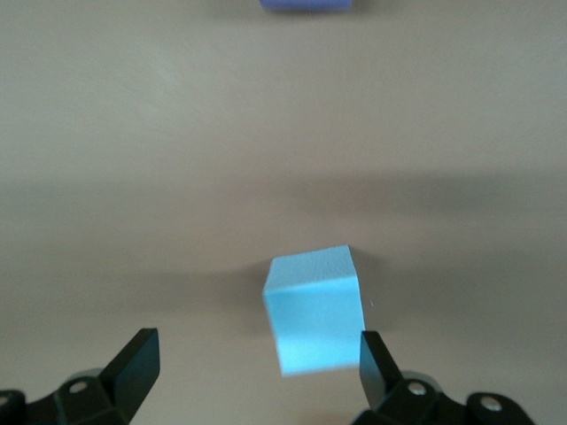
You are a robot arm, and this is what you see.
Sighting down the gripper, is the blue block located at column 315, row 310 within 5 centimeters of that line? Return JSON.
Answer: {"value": true}
